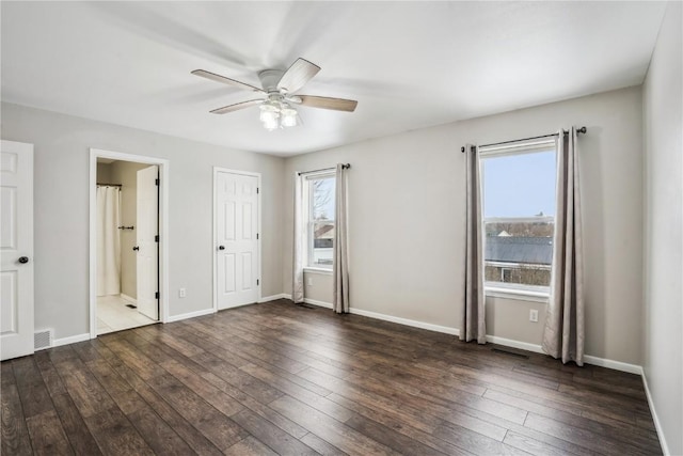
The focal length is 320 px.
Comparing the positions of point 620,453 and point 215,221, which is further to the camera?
point 215,221

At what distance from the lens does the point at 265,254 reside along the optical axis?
5.67 m

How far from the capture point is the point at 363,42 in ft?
7.15

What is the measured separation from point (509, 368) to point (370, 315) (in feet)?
6.72

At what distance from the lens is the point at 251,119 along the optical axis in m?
3.70

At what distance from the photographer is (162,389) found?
8.46 ft

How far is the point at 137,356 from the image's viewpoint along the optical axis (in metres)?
3.25

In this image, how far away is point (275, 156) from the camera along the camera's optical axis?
5.75 meters

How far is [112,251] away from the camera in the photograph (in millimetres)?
5922

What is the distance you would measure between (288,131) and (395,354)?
2.99 metres

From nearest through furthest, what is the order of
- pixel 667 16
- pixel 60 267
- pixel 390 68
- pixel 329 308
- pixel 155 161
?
pixel 667 16, pixel 390 68, pixel 60 267, pixel 155 161, pixel 329 308

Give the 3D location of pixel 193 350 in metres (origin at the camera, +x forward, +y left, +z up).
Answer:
(3.38, 1.55, -1.28)

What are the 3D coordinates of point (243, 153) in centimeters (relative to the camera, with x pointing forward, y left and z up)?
(529, 160, 122)

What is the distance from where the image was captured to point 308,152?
5.45m

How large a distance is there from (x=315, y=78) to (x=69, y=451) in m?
3.00

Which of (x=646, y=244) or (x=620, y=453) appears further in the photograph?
(x=646, y=244)

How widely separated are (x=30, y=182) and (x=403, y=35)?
12.3 ft

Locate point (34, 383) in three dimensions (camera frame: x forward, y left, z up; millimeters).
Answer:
(2664, 2528, -1284)

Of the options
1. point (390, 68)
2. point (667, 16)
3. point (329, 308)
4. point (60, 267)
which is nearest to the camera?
point (667, 16)

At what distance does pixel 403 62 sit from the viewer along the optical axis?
2.46 metres

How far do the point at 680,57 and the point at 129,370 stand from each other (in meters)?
4.39

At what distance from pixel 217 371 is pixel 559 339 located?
3234mm
